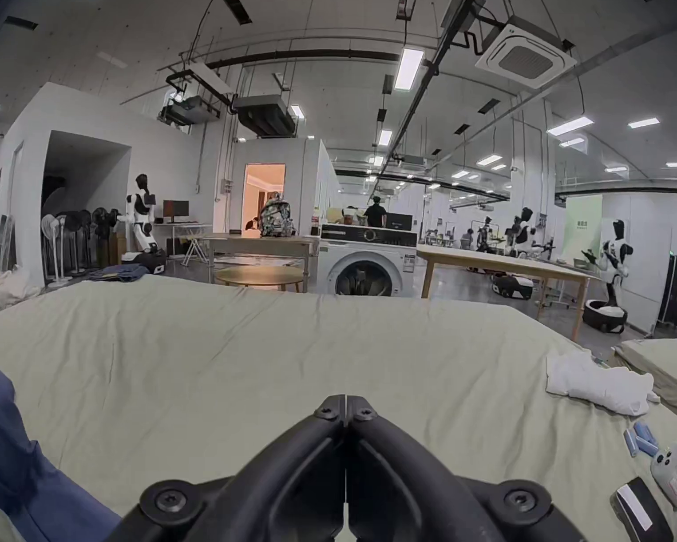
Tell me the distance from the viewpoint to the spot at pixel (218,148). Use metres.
Around 5.390 m.
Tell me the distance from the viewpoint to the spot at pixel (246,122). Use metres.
Around 4.994 m.
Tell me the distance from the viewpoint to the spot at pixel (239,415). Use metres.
Around 0.314 m.
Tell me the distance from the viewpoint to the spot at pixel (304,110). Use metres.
Around 7.261 m.
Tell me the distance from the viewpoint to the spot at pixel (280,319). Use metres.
Around 0.687 m.
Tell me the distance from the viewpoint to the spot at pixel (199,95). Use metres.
Around 4.305 m.
